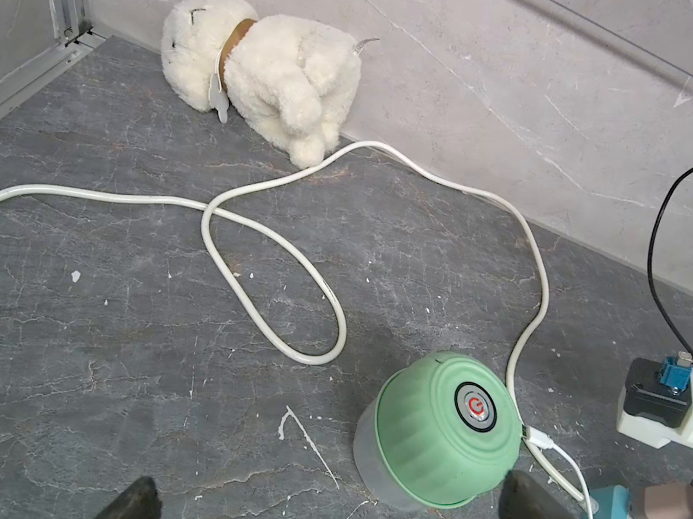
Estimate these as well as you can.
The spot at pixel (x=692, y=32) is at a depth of 46.6 centimeters.
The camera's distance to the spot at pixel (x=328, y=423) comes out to 31.8 centimeters.
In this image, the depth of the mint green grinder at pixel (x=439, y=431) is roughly 22.6 centimeters.
